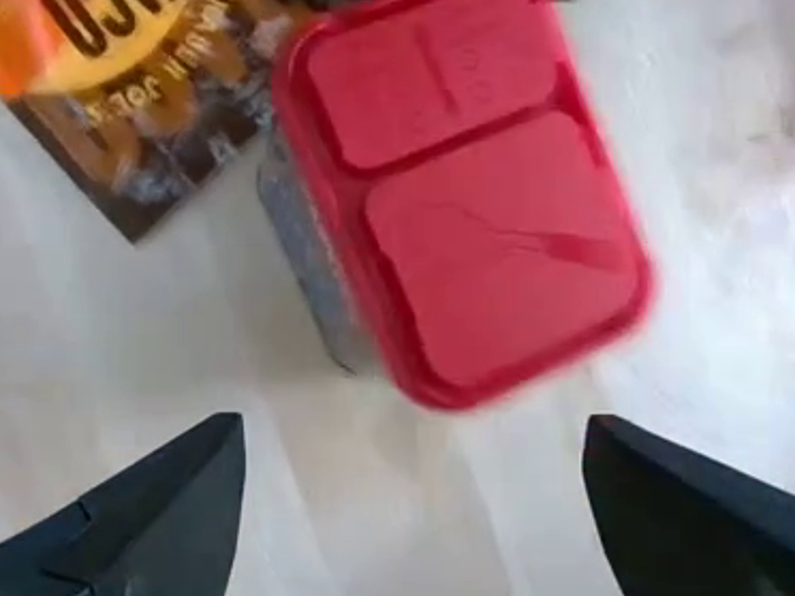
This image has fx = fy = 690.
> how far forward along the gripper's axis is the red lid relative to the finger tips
1.5 cm
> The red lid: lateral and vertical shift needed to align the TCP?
0.6 cm to the right and 4.0 cm up
